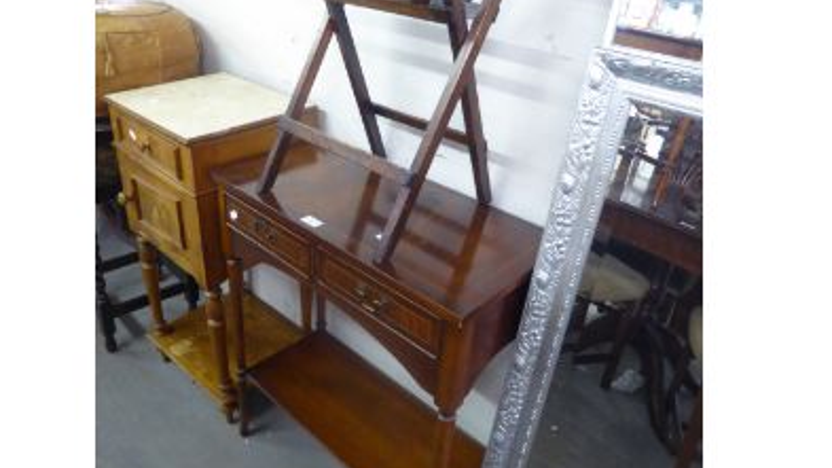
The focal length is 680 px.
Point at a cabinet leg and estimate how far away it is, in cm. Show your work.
Position in the image: (240, 339)
Edges: (233, 259), (244, 437)
Size in the image = sqrt((244 - 233)^2 + (437 - 259)^2) = 178 px
Physical size ≈ 38.8 cm
Depth = focal length * physical size / size in the image = 680 * 38.8 / 178 = 148.2 cm
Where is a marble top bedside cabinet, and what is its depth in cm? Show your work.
Position in the image: (191, 208)
Edges: (183, 81), (229, 420)
Size in the image = sqrt((229 - 183)^2 + (420 - 81)^2) = 342 px
Physical size ≈ 78.6 cm
Depth = focal length * physical size / size in the image = 680 * 78.6 / 342 = 156.3 cm
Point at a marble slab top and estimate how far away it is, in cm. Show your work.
Position in the image: (202, 104)
Edges: (106, 100), (288, 100)
Size in the image = 288 - 106 = 182 px
Physical size ≈ 43.0 cm
Depth = focal length * physical size / size in the image = 680 * 43.0 / 182 = 160.7 cm
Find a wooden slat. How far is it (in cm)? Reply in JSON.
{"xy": [464, 64], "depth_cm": 105.6}
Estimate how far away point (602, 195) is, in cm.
101.5
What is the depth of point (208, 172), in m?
1.455
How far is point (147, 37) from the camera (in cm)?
174.9
